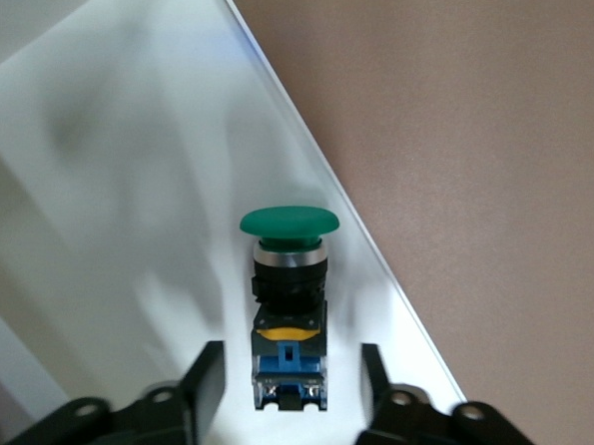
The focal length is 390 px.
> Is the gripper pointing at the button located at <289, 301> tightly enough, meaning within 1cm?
no
